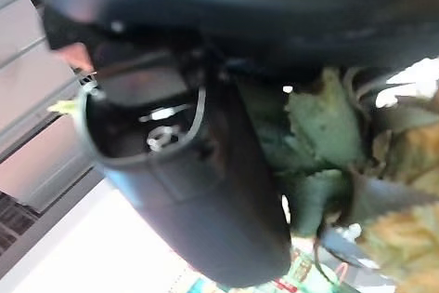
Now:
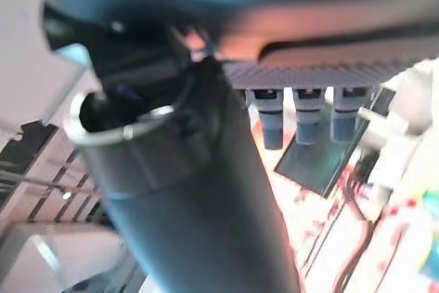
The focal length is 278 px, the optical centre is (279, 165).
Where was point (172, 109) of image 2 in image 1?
moved
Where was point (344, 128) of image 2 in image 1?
moved
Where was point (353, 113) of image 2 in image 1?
moved
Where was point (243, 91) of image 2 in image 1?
moved
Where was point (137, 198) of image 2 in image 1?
on the gripper
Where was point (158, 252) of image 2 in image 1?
on the gripper
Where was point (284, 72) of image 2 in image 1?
moved
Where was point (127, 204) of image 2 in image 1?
on the gripper
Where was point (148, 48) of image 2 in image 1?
on the gripper
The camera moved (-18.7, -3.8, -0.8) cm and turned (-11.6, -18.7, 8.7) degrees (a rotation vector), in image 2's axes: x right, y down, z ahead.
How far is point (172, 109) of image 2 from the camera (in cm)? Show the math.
Match in image 1: it moved, so can't triangulate
Estimated depth ≈ 5.1 cm
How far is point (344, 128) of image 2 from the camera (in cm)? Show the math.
Match in image 1: it moved, so can't triangulate
Estimated depth ≈ 15.3 cm
